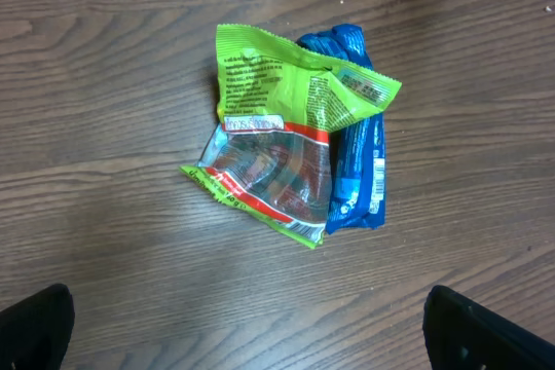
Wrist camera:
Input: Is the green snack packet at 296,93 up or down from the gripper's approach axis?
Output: up
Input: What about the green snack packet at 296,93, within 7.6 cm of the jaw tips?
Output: no
